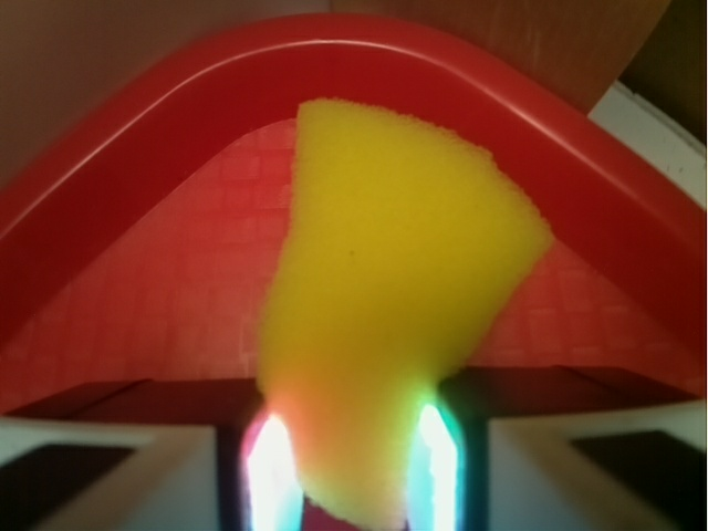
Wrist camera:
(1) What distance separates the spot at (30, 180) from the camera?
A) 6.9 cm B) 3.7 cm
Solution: A) 6.9 cm
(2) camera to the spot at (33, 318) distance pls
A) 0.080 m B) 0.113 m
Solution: A) 0.080 m
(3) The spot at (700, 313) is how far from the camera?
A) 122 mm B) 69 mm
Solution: B) 69 mm
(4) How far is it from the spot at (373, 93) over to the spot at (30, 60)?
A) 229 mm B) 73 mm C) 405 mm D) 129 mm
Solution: B) 73 mm
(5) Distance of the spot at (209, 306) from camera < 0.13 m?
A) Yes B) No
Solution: A) Yes
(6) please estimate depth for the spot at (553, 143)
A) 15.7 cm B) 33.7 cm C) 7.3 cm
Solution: C) 7.3 cm
